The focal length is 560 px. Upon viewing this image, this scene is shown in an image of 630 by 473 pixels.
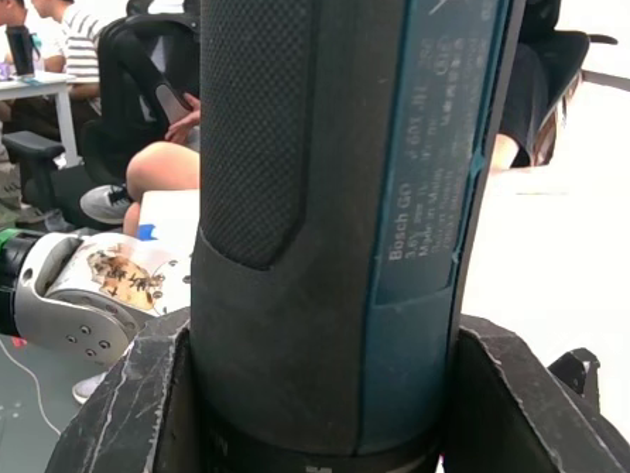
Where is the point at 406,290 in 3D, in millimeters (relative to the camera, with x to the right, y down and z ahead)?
(10, 6, 62)

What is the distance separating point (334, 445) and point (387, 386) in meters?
0.010

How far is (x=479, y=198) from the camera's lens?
6.5 centimetres

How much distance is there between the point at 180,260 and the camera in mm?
270

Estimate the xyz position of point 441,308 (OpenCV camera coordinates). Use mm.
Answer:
(15, 9, 67)

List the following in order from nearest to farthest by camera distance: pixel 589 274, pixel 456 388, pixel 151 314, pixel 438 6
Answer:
pixel 438 6 < pixel 456 388 < pixel 151 314 < pixel 589 274

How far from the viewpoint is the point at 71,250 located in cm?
26.4

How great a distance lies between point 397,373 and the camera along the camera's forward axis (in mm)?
66

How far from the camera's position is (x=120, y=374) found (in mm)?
67

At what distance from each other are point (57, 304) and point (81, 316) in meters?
0.012

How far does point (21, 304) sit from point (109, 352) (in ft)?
0.153

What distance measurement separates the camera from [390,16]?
0.178ft

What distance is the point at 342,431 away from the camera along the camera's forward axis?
0.067 m

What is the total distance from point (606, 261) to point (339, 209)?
0.496 metres

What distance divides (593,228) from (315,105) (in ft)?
1.879

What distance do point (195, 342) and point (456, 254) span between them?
1.40 inches

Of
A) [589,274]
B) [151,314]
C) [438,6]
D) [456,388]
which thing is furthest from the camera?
[589,274]

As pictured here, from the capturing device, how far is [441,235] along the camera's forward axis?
0.063 metres

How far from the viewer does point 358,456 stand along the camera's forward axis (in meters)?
0.069

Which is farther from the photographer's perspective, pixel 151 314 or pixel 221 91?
pixel 151 314

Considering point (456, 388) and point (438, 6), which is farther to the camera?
point (456, 388)

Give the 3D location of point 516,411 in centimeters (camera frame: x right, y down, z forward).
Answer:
(2.3, 2.0, 6.3)
